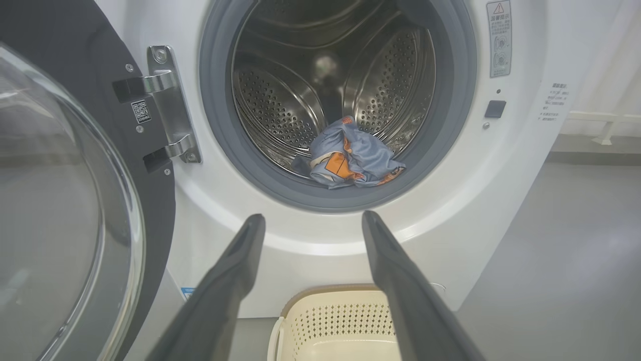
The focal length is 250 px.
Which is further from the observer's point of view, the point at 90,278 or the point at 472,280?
the point at 472,280

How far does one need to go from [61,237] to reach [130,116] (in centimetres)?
12.1

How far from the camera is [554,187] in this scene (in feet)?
3.409

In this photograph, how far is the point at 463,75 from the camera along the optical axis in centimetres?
28.2

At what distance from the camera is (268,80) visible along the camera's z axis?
60.9 centimetres

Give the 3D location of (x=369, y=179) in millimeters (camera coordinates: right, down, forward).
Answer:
(75, -25, 398)

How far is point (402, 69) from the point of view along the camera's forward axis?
60.3 centimetres

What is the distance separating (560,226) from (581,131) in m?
0.974

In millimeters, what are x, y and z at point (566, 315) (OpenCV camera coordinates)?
(581, 287, 555)

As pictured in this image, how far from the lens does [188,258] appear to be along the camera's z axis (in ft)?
1.344

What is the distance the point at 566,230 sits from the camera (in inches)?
31.75

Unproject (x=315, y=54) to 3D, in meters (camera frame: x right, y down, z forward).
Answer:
(-0.019, -0.337, 0.580)

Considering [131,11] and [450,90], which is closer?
[131,11]

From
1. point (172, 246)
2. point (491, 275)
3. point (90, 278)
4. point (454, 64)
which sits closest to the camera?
point (90, 278)

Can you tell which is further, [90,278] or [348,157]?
[348,157]

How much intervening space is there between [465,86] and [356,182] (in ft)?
0.644

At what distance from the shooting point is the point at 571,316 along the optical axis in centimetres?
55.2

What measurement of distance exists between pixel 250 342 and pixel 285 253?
24.4cm

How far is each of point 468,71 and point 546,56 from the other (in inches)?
3.20

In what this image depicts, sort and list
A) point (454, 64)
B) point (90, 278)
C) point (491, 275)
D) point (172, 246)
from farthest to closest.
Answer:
point (491, 275) > point (172, 246) > point (454, 64) > point (90, 278)

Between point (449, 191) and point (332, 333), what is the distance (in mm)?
370

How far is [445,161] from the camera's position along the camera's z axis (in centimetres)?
35.0

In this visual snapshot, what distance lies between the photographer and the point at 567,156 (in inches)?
47.88
